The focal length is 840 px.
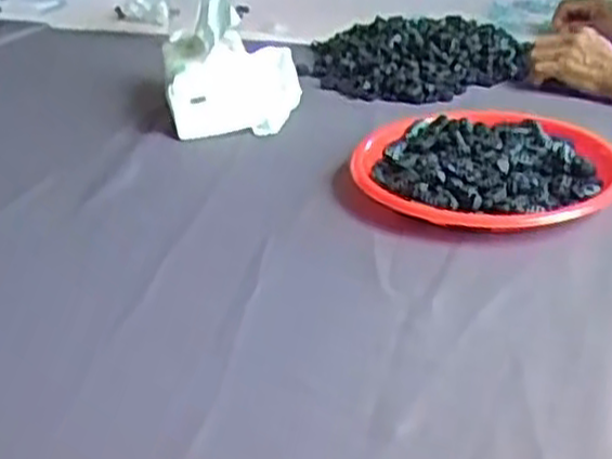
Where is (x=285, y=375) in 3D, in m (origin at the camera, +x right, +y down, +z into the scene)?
(-0.012, 0.088, 0.510)

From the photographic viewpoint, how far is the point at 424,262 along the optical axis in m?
0.605

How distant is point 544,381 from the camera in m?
0.494

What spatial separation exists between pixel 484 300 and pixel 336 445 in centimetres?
16.2

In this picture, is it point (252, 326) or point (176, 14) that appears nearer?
point (252, 326)

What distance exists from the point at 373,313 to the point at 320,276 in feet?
0.179

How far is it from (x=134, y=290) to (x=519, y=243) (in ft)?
0.923

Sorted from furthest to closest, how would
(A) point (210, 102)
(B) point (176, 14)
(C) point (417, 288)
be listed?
1. (B) point (176, 14)
2. (A) point (210, 102)
3. (C) point (417, 288)

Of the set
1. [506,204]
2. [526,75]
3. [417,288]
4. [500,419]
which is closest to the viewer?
[500,419]

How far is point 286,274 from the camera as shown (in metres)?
0.597

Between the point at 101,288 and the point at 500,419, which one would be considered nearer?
the point at 500,419

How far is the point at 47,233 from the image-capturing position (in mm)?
635

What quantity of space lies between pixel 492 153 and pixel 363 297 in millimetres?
227

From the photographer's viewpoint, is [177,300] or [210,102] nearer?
[177,300]

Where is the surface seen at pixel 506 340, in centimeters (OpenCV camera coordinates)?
(12.8, 7.1, 53.0)

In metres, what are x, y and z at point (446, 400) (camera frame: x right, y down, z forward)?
(0.080, 0.097, 0.474)

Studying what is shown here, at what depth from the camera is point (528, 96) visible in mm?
947

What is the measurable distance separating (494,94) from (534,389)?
0.533 m

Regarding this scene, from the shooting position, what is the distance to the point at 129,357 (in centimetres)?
51.8

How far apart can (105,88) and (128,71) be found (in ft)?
0.136

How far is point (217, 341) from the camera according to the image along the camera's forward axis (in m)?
0.537

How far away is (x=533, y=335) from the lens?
538mm

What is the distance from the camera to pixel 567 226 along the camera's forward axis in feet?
2.058
